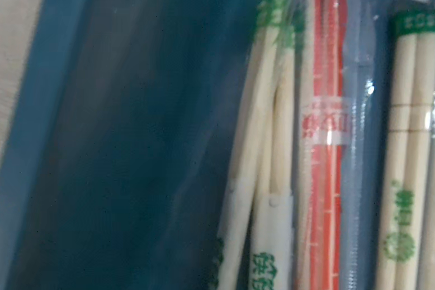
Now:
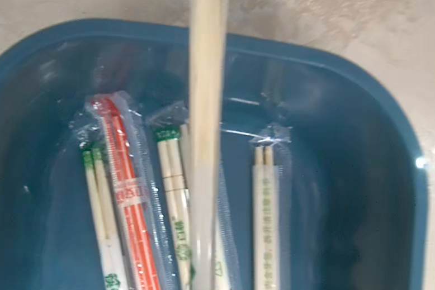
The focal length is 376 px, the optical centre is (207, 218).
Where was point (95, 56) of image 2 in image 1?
out of view
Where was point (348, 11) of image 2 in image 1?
out of view
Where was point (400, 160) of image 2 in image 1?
out of view
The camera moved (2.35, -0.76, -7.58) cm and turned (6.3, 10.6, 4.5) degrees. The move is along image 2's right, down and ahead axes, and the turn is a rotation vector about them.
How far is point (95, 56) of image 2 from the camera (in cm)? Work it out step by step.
In image 1: out of view, so can't triangulate
Estimated depth ~ 13.8 cm
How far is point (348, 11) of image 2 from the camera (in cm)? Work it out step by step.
In image 1: out of view, so can't triangulate
Estimated depth ~ 19.8 cm
